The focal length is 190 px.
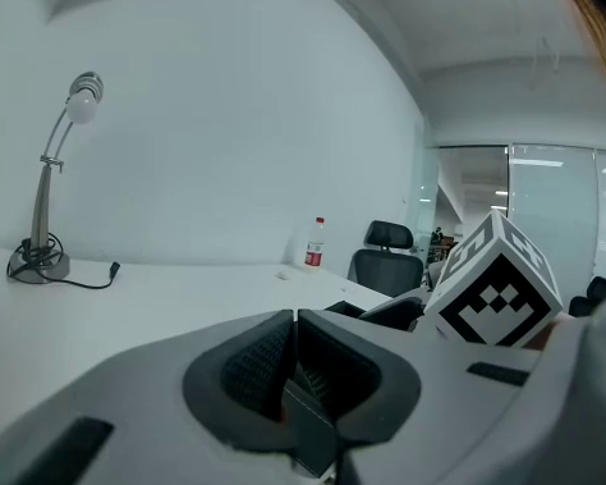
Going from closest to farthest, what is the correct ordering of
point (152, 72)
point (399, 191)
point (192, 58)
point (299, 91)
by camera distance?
point (152, 72)
point (192, 58)
point (299, 91)
point (399, 191)

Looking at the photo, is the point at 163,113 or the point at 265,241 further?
the point at 265,241

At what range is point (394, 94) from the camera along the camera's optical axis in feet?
4.04

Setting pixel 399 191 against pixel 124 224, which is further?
pixel 399 191

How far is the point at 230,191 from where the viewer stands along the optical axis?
618mm

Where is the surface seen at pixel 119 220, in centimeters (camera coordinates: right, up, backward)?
(-52.1, 4.6, -41.7)

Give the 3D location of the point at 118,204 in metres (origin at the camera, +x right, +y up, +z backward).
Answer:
(-0.520, 0.092, -0.405)

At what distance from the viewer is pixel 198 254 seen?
59.6 cm

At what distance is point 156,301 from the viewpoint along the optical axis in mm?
341

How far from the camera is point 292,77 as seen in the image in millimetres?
647

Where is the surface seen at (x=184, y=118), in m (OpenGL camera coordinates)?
(-0.366, 0.375, -0.458)

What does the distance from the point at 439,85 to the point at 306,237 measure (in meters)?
3.17

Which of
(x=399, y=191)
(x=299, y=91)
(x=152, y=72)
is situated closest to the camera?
(x=152, y=72)

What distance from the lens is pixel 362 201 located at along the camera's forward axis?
1146 millimetres

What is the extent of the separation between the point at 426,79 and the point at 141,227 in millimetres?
3718

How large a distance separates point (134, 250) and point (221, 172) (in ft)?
1.21

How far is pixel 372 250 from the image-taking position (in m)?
1.26

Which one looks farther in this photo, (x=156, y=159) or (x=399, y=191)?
(x=399, y=191)

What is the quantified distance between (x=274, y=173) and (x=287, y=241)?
292mm

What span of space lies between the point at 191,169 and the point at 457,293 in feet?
2.16

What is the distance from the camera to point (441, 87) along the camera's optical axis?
1.92 m

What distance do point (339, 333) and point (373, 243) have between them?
129.6 centimetres

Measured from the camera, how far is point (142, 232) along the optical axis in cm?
46.7
